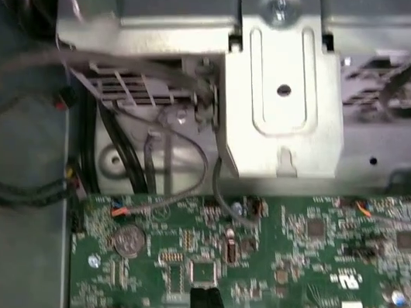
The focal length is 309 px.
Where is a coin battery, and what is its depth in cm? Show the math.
Position in the image: (129, 241)
Edge pixels: (119, 254), (138, 226)
Apparent size = √((138 - 119)² + (254 - 226)²) = 34 px
Physical size ≈ 2.2 cm
Depth = focal length · physical size / apparent size = 309 · 2.2 / 34 = 20.0 cm
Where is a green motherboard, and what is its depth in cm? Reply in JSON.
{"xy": [184, 264], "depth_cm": 20.2}
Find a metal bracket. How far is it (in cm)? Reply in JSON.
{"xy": [281, 109], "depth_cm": 12.5}
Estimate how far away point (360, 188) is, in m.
0.216
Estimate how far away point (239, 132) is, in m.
0.125
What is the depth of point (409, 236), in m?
0.199
